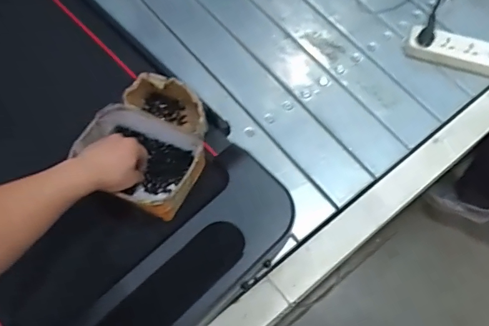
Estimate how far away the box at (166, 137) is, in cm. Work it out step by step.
Edge pixels: (193, 92), (115, 194)
True span ~ 21.1 cm
Span in the image = sqrt((193 - 115)**2 + (194 - 92)**2) = 128 px
Focal length ~ 440 px
Depth = focal length * true span / span in the image = 440 * 21.1 / 128 = 72.5 cm
